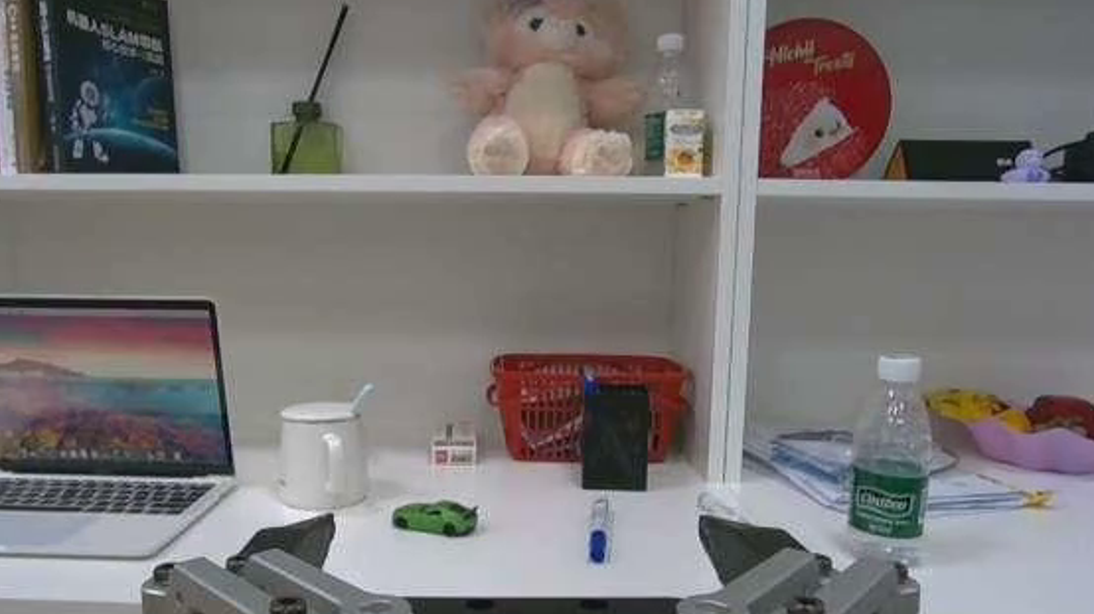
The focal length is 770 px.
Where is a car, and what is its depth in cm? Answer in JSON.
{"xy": [435, 518], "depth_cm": 66.8}
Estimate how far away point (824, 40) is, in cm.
90.0
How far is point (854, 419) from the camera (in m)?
0.91
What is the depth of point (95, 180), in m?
0.81
